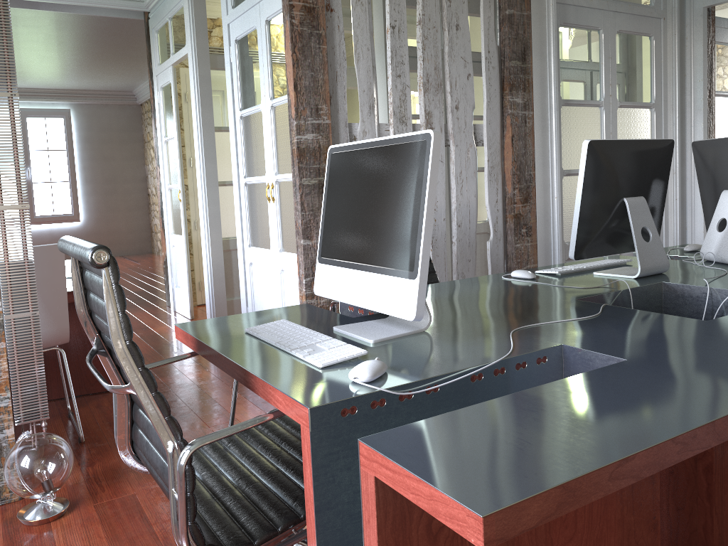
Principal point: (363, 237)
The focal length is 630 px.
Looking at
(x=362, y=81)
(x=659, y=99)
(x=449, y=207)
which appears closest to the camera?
(x=362, y=81)

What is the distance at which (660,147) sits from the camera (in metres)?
2.30

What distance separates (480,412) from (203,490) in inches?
29.9

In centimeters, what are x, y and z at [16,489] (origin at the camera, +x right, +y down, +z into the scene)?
(-116, 84, 211)

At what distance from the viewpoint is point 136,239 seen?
1183 centimetres

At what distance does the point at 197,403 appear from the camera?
10.9 feet

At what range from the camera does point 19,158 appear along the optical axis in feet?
7.43

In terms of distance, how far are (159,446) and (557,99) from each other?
2952mm

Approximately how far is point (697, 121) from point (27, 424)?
436cm

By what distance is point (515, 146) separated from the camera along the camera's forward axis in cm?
343

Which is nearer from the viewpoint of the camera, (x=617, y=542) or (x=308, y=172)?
(x=617, y=542)

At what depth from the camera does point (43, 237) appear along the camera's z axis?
36.1 feet

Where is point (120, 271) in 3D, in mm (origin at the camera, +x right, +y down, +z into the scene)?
(-3600, 494, 9308)

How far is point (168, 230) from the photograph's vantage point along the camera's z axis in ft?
19.3

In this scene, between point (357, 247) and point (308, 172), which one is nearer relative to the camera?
point (357, 247)

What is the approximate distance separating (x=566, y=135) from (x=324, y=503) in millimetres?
3108

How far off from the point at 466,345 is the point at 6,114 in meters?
1.84

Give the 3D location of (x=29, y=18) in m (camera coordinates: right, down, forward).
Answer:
(-3.50, -2.29, 6.59)

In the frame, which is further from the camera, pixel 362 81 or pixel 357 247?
pixel 362 81

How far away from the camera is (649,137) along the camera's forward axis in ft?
13.6

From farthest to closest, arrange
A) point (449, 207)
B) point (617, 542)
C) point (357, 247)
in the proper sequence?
point (449, 207) > point (357, 247) > point (617, 542)

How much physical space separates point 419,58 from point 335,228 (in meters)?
1.73

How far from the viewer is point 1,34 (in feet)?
7.27
